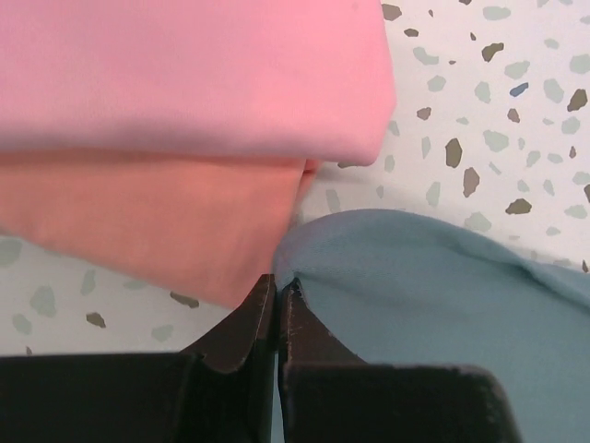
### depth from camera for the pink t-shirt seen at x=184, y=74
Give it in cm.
14.2 centimetres.

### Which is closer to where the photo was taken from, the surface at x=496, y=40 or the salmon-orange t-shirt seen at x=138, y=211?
The salmon-orange t-shirt seen at x=138, y=211.

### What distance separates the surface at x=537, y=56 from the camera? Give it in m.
0.257 metres.

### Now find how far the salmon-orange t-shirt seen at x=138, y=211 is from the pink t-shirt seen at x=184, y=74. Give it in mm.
72 millimetres.

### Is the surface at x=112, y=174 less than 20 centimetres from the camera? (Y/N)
Y.

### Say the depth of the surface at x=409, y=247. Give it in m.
0.216 metres.

